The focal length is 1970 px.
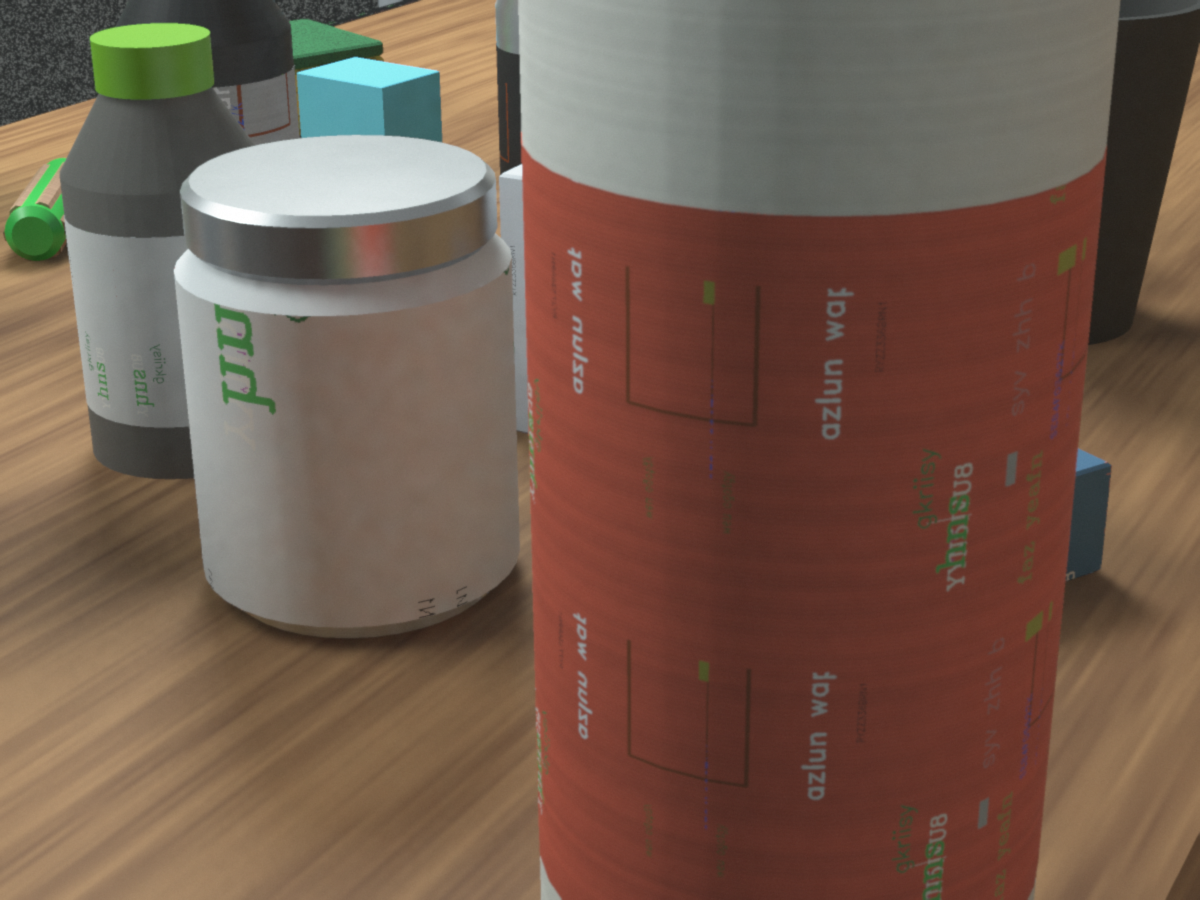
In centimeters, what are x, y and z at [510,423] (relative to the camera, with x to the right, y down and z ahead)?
(-2.0, -0.6, 44.8)

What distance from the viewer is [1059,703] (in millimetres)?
415

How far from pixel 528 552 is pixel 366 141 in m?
0.11

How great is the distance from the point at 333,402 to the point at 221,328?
0.03m

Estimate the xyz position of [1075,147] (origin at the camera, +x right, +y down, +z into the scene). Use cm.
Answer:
(5.7, -3.6, 23.6)

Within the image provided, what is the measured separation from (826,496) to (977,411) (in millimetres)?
21

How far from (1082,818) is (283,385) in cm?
18.3

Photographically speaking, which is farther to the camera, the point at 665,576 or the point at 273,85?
the point at 273,85

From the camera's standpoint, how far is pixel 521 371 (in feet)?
1.78

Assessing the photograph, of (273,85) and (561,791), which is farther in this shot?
(273,85)

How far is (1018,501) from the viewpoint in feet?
0.82

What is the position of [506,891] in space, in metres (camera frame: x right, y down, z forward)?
(-0.017, 0.080, 0.357)

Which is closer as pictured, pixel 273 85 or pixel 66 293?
pixel 273 85

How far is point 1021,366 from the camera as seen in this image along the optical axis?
0.790ft

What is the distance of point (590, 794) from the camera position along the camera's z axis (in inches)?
10.74

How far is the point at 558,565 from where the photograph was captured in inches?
10.44

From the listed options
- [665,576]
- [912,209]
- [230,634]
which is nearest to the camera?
[912,209]

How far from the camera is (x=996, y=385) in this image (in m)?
0.24

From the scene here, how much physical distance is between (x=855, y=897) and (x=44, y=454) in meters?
0.34

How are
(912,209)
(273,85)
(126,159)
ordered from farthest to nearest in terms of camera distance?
(273,85)
(126,159)
(912,209)

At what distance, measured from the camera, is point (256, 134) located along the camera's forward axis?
2.044 feet

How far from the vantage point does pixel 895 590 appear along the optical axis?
0.24 metres
